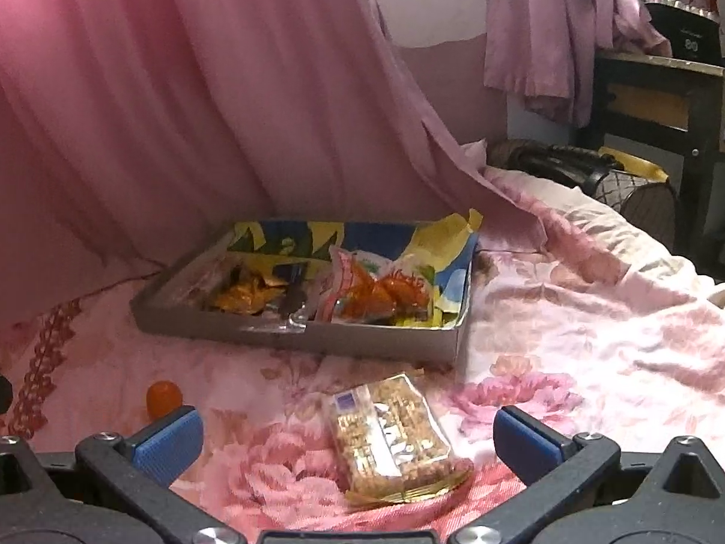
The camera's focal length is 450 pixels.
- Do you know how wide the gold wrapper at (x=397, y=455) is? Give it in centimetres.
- Approximately 7.4 cm
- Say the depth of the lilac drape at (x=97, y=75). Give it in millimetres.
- Approximately 503 mm
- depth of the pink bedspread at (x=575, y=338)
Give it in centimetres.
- Approximately 40.8 cm
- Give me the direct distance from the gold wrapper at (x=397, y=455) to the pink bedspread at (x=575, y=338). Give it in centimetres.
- Approximately 23.3 cm
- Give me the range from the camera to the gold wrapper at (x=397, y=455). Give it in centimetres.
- Approximately 29.5 cm
